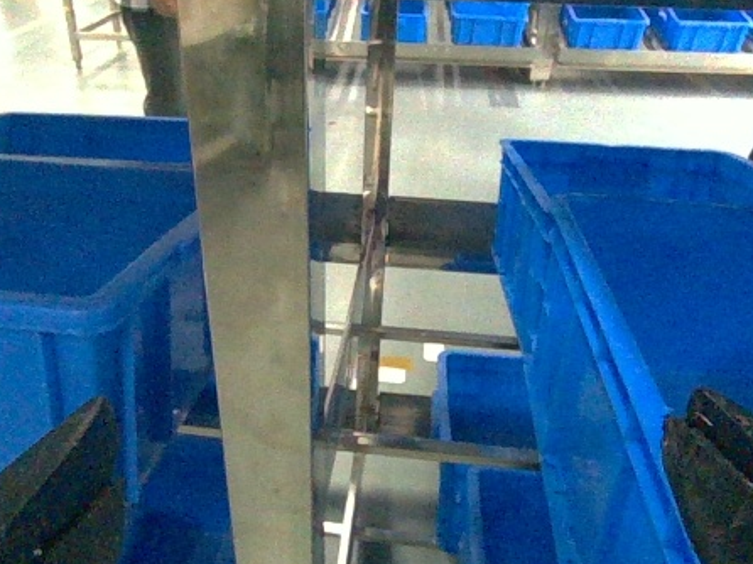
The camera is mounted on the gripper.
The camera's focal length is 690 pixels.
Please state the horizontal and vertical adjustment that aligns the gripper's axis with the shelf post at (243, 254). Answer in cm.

It's 4.0 centimetres to the left and 4.6 centimetres down in the gripper's frame.

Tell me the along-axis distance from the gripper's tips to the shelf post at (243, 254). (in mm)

Roughly 121 millimetres.

